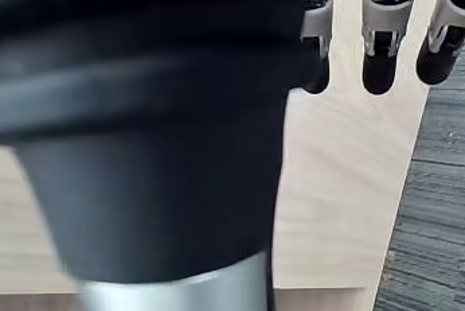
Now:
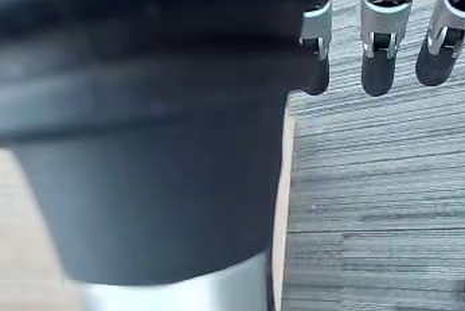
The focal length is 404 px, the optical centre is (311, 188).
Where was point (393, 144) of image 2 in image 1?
out of view
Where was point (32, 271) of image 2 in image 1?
hidden
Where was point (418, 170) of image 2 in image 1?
out of view
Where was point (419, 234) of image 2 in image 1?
out of view
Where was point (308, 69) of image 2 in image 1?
on the gripper
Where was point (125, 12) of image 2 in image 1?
on the gripper
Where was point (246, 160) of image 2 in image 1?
on the gripper
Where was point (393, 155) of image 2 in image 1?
out of view
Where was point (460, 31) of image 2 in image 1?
on the gripper
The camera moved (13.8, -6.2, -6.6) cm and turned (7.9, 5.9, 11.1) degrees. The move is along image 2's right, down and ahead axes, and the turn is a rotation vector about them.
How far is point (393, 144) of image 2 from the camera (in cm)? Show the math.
In image 1: out of view, so can't triangulate
Depth: about 68.7 cm
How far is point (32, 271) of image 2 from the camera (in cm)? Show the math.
In image 1: hidden, so can't triangulate
Depth: about 37.0 cm
